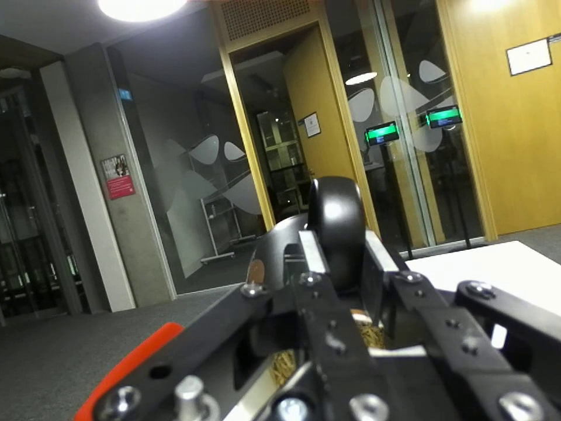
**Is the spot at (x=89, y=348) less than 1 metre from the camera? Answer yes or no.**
No.

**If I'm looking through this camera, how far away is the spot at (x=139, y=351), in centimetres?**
93.0 centimetres.

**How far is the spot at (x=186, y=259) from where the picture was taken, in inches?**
189.2 inches.

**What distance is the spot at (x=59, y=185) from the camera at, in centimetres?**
440.4 centimetres.

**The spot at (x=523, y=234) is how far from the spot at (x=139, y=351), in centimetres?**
358.1 centimetres.

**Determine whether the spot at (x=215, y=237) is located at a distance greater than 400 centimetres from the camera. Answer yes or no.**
Yes.

